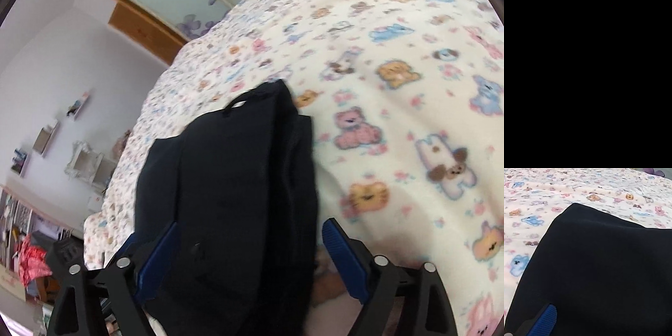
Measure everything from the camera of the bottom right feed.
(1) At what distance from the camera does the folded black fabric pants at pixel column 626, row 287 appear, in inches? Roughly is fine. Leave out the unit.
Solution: 5
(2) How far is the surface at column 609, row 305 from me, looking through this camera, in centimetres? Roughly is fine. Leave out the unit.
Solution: 12
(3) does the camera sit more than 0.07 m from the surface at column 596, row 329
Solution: yes
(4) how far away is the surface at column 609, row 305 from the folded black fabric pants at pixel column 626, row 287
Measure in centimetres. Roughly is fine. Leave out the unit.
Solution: 2
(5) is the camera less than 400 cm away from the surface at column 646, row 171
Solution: yes
